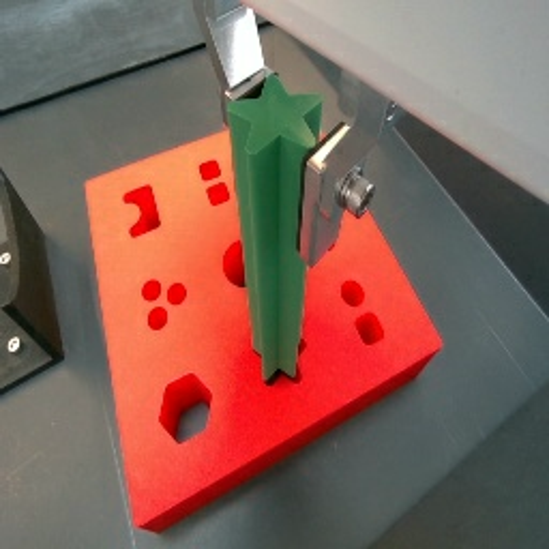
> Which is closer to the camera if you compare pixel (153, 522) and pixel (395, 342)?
Pixel (153, 522).
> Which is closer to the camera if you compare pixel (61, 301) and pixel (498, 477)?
Pixel (498, 477).
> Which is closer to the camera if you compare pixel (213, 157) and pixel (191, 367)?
Pixel (191, 367).
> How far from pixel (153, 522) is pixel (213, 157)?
23.2 centimeters.
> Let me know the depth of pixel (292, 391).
23.1 centimeters.
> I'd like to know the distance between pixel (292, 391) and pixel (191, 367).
7.2 centimeters.
